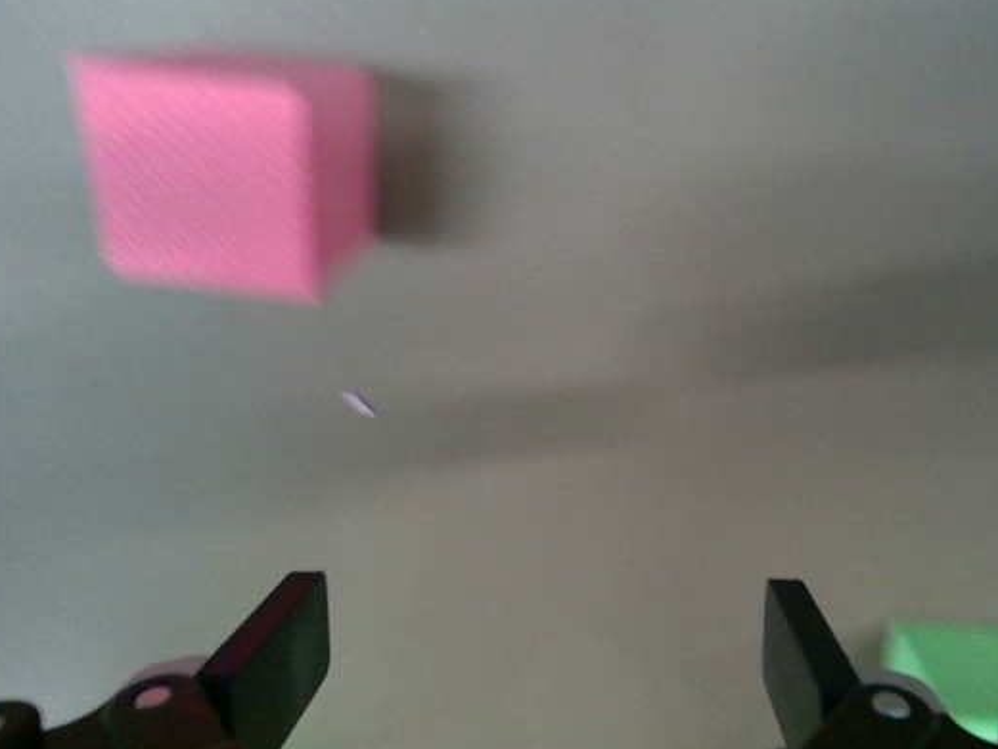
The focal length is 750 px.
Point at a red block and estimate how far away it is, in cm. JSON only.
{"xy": [225, 171], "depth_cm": 19.8}
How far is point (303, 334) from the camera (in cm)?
28.3
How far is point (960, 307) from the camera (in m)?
0.266
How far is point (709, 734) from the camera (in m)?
0.366
